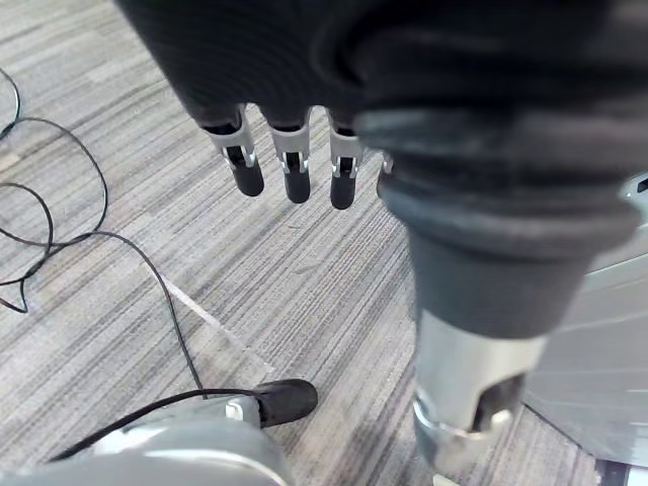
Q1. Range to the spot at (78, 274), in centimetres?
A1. 54.3

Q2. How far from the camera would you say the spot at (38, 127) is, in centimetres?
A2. 62.8

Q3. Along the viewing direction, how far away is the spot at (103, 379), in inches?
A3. 19.5

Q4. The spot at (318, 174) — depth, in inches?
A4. 29.3

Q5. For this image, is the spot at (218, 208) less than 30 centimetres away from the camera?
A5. no

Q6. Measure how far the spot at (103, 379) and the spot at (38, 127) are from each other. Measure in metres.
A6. 0.534

